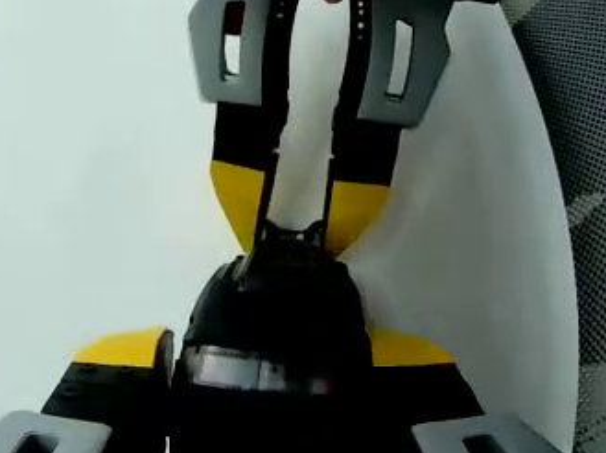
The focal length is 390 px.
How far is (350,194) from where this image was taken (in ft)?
0.465

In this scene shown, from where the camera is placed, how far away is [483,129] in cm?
20.1

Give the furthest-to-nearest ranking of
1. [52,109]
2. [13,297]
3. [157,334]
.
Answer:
[52,109] > [13,297] > [157,334]

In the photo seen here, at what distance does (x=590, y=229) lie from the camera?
201mm

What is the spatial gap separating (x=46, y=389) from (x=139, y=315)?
6.3 cm

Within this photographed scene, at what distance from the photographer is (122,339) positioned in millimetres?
99

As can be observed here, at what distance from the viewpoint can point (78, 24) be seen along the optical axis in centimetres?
22.6

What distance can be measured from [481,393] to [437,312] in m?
0.047

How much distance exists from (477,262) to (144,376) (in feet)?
0.507

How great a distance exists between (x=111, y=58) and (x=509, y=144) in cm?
25.2

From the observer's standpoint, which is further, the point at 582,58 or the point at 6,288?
the point at 582,58

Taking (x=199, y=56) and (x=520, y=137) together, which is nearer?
(x=199, y=56)

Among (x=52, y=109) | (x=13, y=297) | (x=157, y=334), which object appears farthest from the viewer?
(x=52, y=109)

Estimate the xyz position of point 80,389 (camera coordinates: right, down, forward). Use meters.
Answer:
(-0.050, 0.040, 0.074)

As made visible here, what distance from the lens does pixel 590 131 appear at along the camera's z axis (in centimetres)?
20.9

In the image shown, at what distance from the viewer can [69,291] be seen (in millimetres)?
163

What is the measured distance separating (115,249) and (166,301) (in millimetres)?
36

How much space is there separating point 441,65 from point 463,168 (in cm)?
9.2

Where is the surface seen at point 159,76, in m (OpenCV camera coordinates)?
(-0.086, -0.087, 0.208)

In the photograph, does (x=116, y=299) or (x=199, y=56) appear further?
(x=116, y=299)

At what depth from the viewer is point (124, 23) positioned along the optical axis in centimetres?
22.5

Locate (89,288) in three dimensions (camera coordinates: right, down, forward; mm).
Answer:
(-99, 33, 164)

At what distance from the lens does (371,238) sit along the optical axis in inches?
7.14
